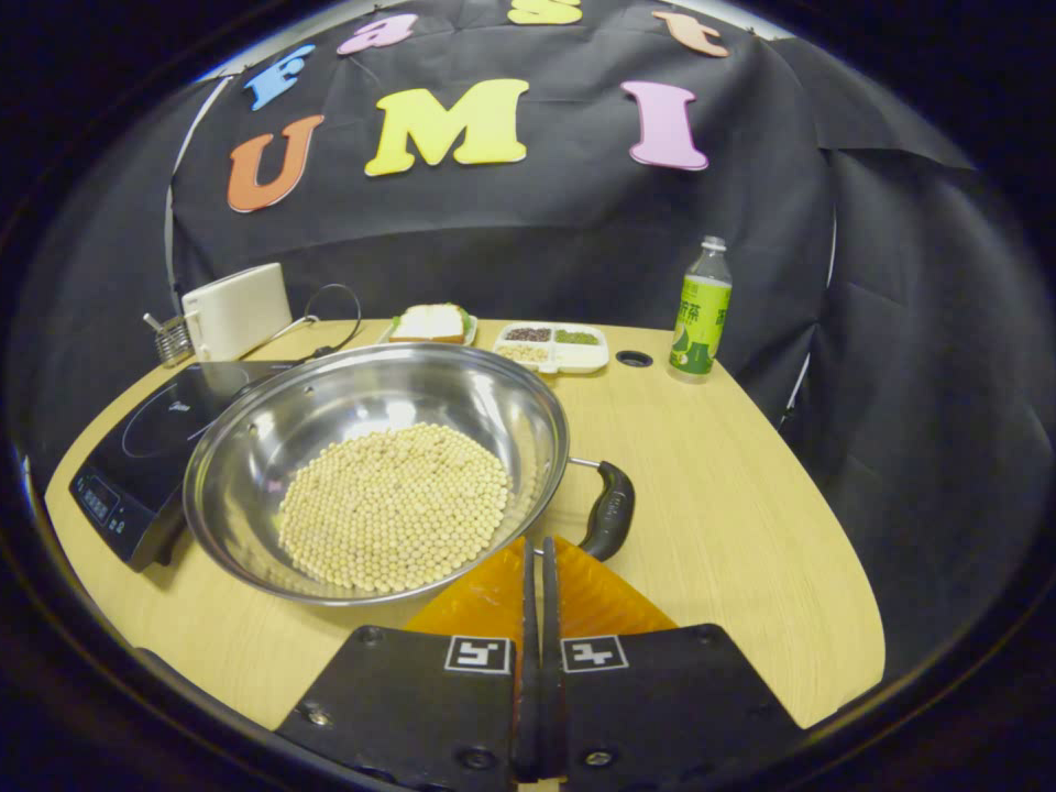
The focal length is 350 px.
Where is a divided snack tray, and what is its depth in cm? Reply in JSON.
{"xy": [571, 359], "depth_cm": 46.7}
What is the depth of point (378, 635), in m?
0.063
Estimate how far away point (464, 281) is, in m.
0.716
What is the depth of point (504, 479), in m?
0.253
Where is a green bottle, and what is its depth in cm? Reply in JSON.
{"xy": [703, 304], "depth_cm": 37.6}
